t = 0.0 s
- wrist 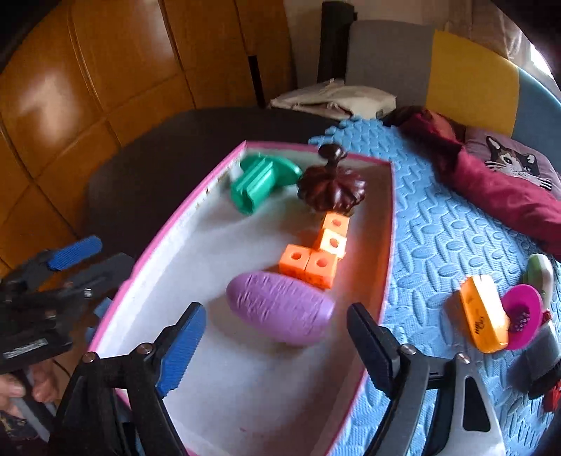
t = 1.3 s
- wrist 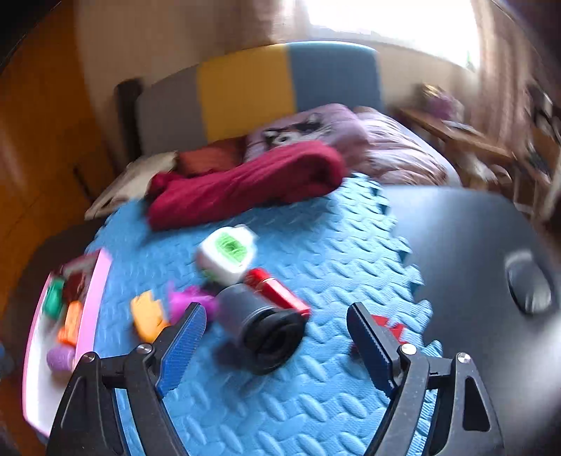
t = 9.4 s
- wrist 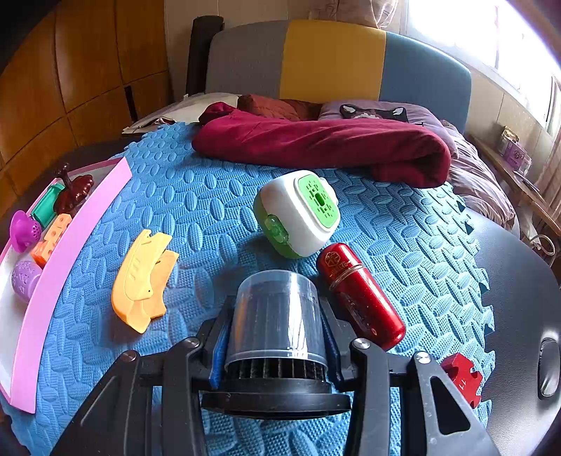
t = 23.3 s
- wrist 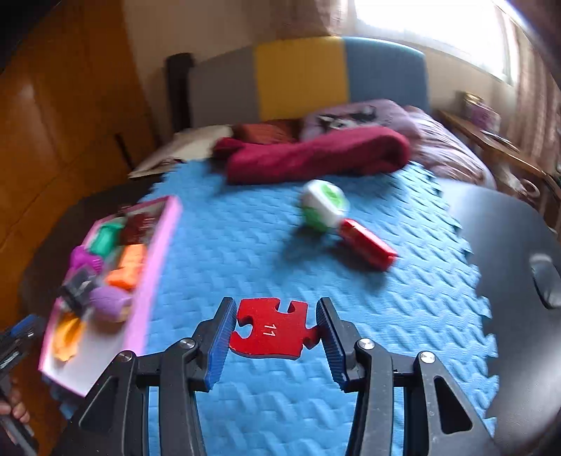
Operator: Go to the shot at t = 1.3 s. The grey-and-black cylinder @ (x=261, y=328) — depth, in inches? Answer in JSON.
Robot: {"estimate_in": 5.3}
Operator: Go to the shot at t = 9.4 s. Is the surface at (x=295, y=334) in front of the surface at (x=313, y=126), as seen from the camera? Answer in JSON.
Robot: {"estimate": true}
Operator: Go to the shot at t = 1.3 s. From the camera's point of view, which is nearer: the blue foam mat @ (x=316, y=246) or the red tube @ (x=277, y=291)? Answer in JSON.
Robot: {"estimate": "red tube"}
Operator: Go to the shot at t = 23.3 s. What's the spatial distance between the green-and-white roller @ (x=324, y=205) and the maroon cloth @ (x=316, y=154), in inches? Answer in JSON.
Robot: {"estimate_in": 5.8}
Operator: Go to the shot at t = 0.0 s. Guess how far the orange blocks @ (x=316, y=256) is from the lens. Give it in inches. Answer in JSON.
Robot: {"estimate_in": 6.0}
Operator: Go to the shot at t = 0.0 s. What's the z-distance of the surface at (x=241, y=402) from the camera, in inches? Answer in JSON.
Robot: {"estimate_in": 4.6}
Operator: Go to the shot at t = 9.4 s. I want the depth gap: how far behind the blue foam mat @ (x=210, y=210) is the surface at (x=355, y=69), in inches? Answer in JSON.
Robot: {"estimate_in": 13.9}
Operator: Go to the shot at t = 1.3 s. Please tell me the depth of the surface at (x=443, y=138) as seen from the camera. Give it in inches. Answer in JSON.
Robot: {"estimate_in": 21.7}
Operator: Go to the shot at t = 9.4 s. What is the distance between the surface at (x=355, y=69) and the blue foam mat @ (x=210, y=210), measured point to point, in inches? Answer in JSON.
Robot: {"estimate_in": 30.3}
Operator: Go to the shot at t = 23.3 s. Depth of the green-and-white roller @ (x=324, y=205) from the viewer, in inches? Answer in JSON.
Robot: {"estimate_in": 8.4}
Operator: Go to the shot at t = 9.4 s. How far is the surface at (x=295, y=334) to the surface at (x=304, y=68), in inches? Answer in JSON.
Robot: {"estimate_in": 34.2}
